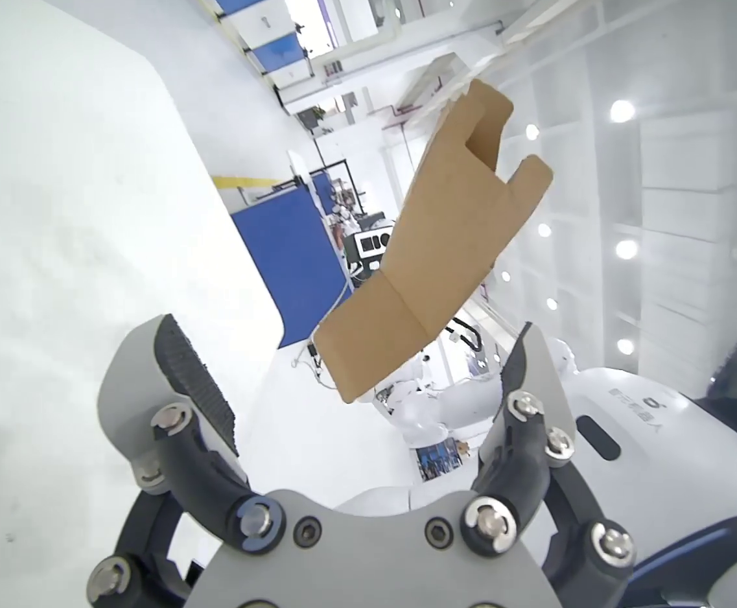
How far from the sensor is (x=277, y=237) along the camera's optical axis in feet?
4.133

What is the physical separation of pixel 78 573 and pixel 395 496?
14.94 inches

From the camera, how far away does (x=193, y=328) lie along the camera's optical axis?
0.426 meters

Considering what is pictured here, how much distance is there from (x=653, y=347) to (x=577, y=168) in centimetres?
285.3

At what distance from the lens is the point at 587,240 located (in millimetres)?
4792

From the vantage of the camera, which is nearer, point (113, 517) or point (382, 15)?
point (113, 517)

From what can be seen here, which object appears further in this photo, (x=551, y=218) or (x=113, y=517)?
(x=551, y=218)

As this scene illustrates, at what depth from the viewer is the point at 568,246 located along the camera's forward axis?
523.2cm

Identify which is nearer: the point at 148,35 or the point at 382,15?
the point at 148,35

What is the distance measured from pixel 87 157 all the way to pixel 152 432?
0.430 meters

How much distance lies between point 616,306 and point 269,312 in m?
5.736

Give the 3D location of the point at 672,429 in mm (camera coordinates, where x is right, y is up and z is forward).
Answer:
(348, -142, 321)

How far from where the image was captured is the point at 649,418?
1.107 feet

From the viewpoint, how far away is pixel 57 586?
17.0 cm

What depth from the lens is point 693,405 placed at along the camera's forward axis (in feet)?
1.161

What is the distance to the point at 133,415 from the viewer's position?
73mm

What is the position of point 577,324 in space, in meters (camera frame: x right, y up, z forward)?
(3.888, -0.374, 5.602)
